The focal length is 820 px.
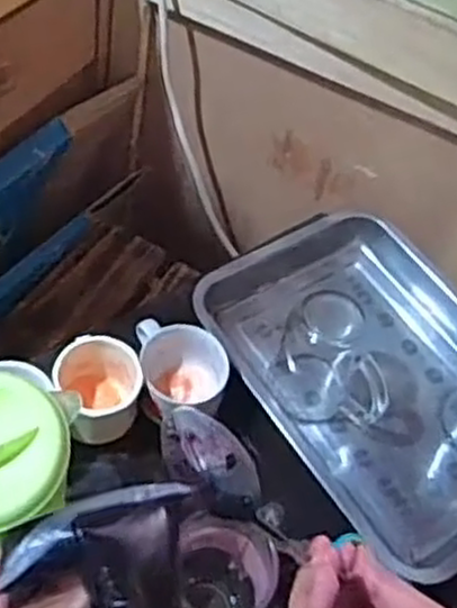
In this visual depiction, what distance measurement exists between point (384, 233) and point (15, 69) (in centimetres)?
44.7

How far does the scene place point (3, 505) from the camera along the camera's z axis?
536 mm

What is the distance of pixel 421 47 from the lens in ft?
2.60

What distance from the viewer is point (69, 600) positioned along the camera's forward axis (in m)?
0.33

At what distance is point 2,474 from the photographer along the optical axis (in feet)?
1.79

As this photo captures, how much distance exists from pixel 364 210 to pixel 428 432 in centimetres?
27.5

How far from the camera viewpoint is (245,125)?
1011mm

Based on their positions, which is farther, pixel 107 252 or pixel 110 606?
pixel 107 252

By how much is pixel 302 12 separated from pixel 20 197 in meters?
0.41

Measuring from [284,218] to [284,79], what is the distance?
0.20 metres

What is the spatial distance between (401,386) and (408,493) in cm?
10.4

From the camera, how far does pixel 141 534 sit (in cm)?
35.0

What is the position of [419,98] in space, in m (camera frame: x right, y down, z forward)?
(0.200, -0.217, 0.850)

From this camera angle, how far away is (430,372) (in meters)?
0.88

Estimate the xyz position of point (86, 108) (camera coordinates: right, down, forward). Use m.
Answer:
(-0.179, -0.246, 1.001)

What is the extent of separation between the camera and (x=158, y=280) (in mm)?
1071

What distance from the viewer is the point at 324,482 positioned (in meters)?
0.76

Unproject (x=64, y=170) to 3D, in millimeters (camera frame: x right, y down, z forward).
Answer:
(-212, -174, 1038)

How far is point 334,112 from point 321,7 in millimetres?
140
